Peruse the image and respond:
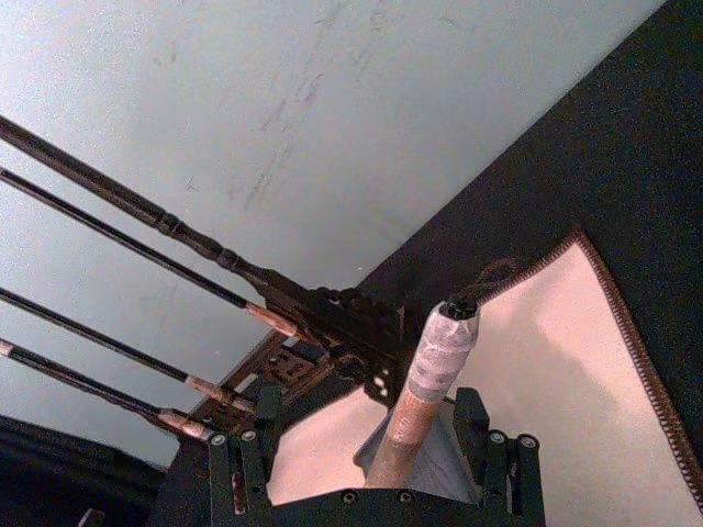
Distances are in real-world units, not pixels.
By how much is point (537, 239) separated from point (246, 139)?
27.6 centimetres

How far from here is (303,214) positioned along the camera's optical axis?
1.532ft

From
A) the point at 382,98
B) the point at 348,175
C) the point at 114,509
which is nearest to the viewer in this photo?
the point at 382,98

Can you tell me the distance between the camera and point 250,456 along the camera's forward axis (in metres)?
0.131

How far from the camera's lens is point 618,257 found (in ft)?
0.740

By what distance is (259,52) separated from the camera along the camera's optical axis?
1.166 feet

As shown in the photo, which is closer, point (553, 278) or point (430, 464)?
point (430, 464)

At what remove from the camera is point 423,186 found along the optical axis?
425 mm

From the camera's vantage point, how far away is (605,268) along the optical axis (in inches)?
8.84

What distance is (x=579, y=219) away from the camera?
0.264 metres

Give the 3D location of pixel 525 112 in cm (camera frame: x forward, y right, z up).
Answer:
(36.4, 14.9, 12.8)

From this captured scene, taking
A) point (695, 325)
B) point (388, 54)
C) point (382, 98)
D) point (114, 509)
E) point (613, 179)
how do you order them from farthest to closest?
point (114, 509), point (382, 98), point (388, 54), point (613, 179), point (695, 325)

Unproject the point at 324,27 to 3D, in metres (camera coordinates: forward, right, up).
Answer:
(0.338, -0.019, 0.185)

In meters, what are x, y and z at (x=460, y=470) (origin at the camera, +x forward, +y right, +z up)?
(0.187, 0.049, -0.090)

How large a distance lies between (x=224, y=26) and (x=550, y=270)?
12.09 inches

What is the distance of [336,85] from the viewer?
36.7 cm

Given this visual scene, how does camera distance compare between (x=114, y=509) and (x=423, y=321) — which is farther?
(x=114, y=509)

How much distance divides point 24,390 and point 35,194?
0.794m

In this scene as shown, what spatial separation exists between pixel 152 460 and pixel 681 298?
1.122 meters

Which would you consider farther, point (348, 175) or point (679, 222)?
point (348, 175)

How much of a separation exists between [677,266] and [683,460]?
3.39 inches

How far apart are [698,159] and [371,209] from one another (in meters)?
0.282

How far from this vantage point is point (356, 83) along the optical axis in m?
0.365
